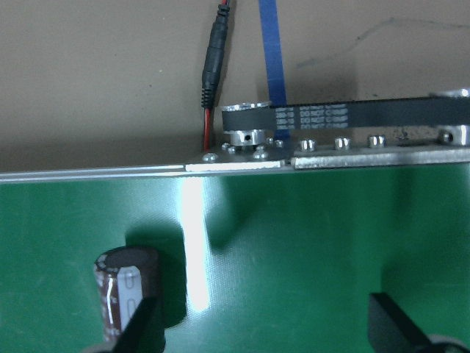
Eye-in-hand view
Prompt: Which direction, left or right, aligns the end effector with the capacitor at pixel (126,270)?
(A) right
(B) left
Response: (B)

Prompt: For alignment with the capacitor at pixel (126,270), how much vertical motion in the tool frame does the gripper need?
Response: 16 millimeters up

